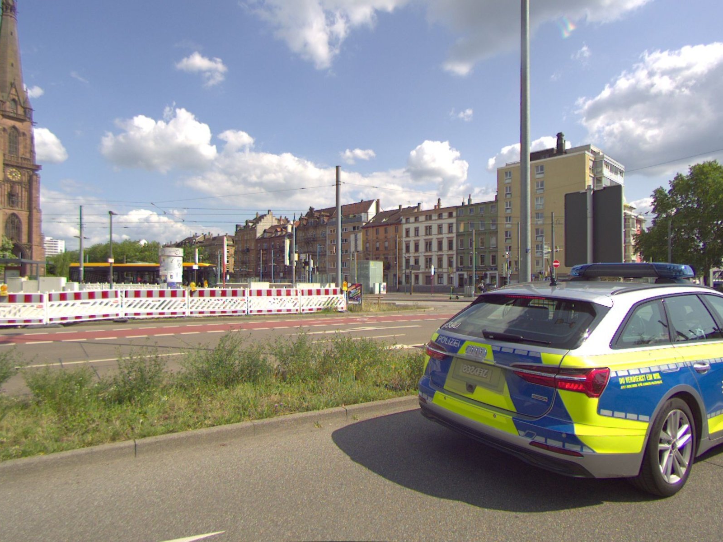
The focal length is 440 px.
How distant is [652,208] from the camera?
251 feet

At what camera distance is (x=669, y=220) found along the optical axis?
72835mm

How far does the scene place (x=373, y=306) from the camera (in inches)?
809

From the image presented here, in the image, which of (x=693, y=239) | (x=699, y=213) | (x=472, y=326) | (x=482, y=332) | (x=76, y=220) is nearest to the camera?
(x=482, y=332)

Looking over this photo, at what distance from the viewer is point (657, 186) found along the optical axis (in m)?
77.2

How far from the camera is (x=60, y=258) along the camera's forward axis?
66.8 metres

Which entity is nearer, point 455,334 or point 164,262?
point 455,334

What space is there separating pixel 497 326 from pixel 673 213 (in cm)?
8586

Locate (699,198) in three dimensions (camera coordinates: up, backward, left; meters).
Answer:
(10.31, -68.57, -50.35)

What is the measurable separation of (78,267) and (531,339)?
38.4 meters

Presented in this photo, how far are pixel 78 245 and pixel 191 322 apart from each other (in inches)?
1045

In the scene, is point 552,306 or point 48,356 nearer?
point 552,306

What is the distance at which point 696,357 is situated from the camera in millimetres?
3391

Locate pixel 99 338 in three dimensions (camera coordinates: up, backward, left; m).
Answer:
(-1.53, -10.29, 6.23)

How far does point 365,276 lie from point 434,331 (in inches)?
2112

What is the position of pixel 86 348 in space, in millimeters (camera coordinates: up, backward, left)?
(-1546, -8966, 5702)

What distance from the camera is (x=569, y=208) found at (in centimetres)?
1002

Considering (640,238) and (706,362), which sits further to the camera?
(640,238)

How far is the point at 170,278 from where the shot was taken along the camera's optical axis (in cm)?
2061

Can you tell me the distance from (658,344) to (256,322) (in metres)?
12.2

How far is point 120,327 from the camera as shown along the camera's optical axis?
40.8 ft

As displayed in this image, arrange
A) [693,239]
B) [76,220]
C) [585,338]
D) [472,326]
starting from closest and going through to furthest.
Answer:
[585,338], [472,326], [76,220], [693,239]

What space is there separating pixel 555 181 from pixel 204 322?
253ft
